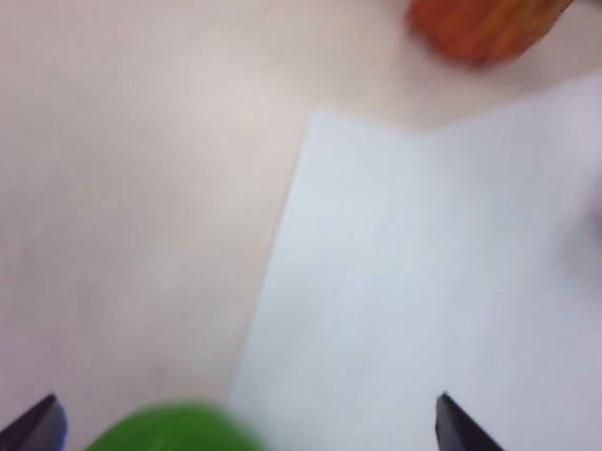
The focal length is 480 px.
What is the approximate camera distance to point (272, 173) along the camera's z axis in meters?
0.256

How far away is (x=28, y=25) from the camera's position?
0.888 feet

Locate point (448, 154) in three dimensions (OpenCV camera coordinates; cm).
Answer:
(8.6, -4.2, 28.1)

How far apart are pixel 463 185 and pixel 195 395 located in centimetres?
17.9

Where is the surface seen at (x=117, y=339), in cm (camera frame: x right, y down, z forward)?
(-8.0, 5.0, 20.9)

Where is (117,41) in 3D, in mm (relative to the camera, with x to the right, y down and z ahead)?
(-107, -107, 276)

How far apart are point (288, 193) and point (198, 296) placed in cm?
7.1

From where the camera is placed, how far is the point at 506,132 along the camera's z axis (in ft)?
0.967

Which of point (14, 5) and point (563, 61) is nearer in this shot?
point (14, 5)

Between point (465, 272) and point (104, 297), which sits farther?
point (465, 272)

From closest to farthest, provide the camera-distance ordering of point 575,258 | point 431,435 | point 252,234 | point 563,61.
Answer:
point 431,435 → point 252,234 → point 575,258 → point 563,61

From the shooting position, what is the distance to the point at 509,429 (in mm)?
220

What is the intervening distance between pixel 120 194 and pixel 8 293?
65mm

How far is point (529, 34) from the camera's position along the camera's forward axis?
0.934ft

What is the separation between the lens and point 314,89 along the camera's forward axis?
28.5 centimetres

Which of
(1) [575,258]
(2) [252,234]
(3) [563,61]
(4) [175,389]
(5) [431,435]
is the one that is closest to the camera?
(5) [431,435]

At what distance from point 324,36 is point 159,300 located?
0.194 m

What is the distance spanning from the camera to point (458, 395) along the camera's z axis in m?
0.222

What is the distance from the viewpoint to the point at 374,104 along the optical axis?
28.7 cm

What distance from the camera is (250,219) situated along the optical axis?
24.3 centimetres

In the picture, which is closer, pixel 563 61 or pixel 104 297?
pixel 104 297

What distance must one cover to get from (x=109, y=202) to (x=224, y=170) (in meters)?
0.059

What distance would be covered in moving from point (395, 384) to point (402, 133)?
0.141 meters
